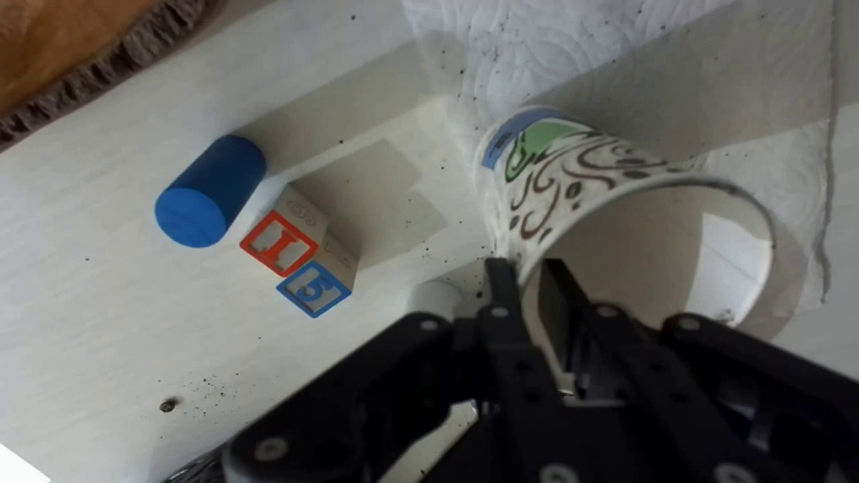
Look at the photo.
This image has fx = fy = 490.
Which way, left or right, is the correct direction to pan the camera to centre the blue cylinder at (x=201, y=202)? Left
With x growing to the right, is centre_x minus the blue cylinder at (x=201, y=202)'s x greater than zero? Yes
